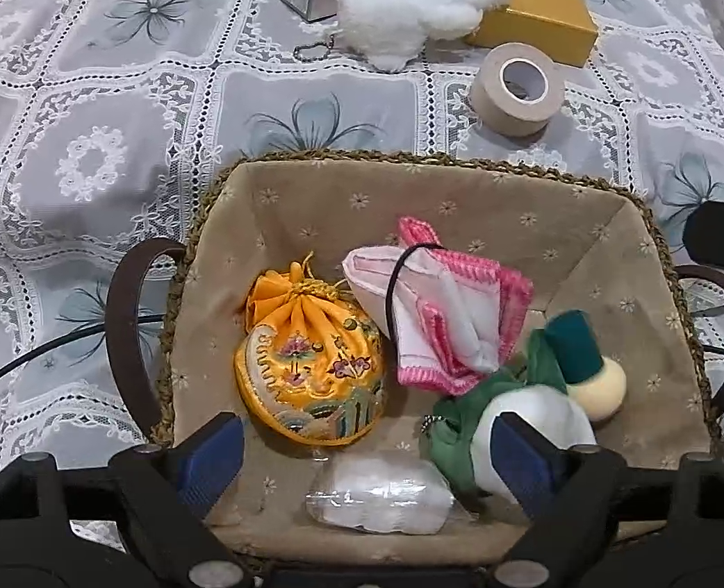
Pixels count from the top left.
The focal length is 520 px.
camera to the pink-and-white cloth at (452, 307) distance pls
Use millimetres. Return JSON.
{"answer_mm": 217}
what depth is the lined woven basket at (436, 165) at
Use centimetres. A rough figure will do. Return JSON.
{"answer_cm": 24}
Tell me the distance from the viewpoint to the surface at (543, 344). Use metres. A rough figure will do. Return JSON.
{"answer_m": 0.24}
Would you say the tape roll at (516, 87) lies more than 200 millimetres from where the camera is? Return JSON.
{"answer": true}
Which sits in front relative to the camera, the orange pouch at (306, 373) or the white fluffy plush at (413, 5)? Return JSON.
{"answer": "orange pouch"}
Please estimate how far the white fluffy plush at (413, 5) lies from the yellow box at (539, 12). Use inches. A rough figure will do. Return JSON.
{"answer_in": 3}
